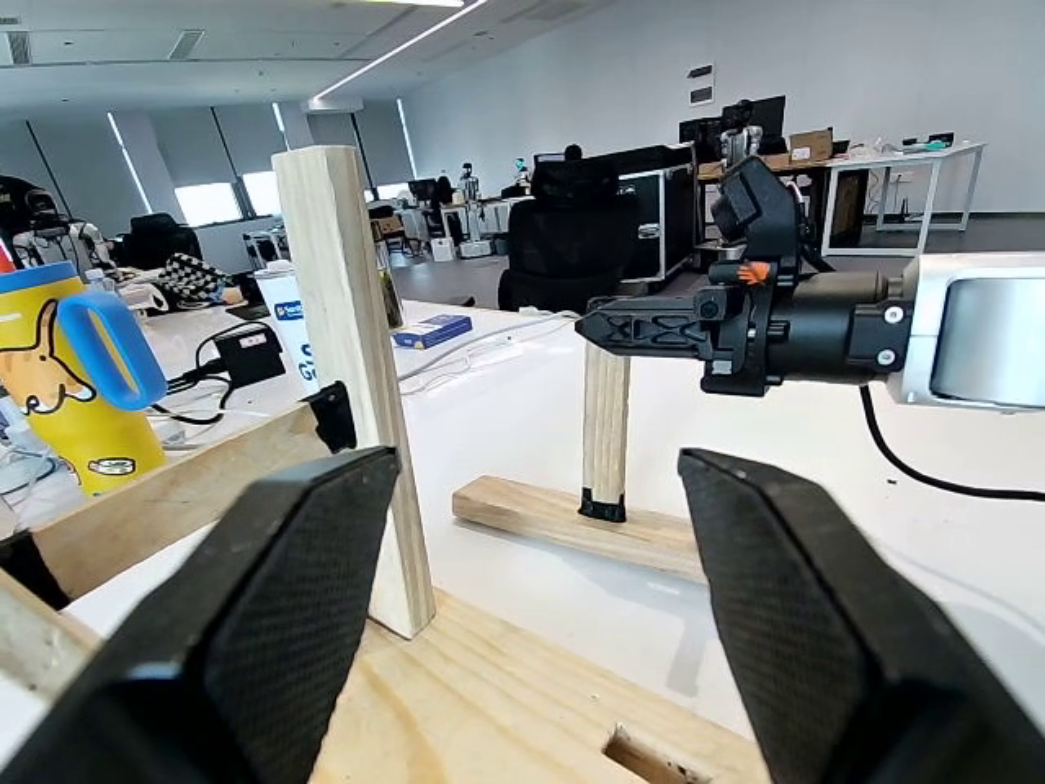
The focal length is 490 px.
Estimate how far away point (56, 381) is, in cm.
39.0
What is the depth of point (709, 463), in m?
0.085
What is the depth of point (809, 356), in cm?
21.1
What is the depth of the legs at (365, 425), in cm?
20.4
